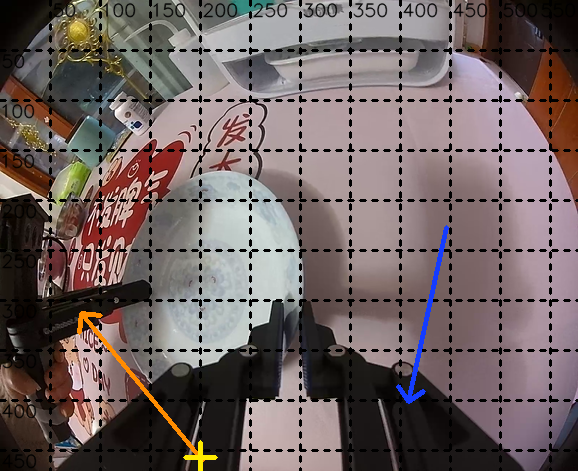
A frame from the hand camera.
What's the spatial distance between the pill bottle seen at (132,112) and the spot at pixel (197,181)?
Approximately 12.3 inches.
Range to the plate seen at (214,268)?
The depth is 6.4 inches.
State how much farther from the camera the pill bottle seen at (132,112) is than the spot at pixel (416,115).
About 4.6 inches.
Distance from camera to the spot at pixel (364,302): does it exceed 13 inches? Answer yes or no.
No
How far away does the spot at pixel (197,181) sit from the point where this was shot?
About 6.6 inches.
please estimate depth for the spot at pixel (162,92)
About 17.4 inches.
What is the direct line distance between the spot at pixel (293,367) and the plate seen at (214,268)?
About 3.7 inches.
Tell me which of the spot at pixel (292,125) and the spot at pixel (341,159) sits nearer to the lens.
The spot at pixel (341,159) is the nearer one.
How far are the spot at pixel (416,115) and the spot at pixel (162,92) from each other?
approx 25.9 inches
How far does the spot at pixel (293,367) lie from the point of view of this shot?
The spot at pixel (293,367) sits about 5.3 inches away.
